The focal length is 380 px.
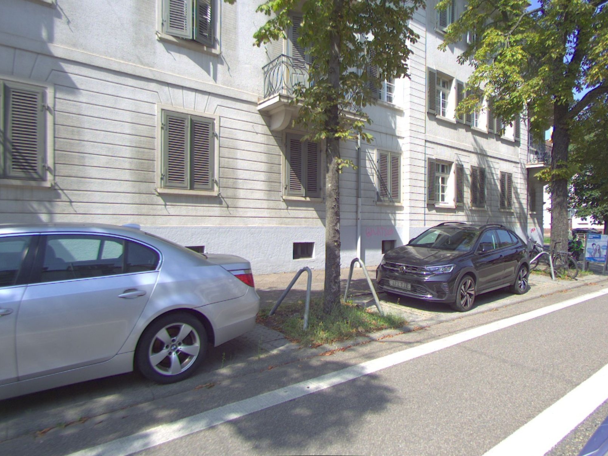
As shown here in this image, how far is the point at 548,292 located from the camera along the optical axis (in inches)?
330

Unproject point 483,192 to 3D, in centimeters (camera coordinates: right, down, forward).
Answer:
(796, -153, 1634)

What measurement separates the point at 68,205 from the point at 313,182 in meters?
6.08

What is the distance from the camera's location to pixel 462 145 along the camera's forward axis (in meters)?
15.1

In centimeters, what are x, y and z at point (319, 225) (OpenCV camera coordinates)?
(46, -7, 1115)

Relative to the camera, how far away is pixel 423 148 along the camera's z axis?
1365cm

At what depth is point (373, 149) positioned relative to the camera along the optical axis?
1249 centimetres

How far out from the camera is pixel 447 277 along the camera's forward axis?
6.35 metres

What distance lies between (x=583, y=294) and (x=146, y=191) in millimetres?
9869

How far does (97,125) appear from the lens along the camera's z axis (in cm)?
785

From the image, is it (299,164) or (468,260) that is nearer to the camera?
(468,260)

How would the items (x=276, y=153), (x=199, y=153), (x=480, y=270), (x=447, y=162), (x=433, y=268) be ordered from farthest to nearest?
(x=447, y=162), (x=276, y=153), (x=199, y=153), (x=480, y=270), (x=433, y=268)

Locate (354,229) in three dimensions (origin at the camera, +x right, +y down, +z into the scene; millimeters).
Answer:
(1621, 36, 11983)

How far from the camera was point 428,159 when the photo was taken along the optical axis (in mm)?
13793

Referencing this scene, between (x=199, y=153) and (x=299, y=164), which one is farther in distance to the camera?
(x=299, y=164)

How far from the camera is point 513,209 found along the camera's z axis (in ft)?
57.9

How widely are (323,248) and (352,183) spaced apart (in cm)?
232

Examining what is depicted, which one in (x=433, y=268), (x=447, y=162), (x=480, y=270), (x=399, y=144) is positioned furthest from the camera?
(x=447, y=162)

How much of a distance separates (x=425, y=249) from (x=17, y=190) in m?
7.59

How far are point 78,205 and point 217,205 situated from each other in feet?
9.50

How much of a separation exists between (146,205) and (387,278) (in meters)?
5.38

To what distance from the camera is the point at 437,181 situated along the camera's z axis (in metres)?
14.1

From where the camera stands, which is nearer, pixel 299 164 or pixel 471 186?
pixel 299 164
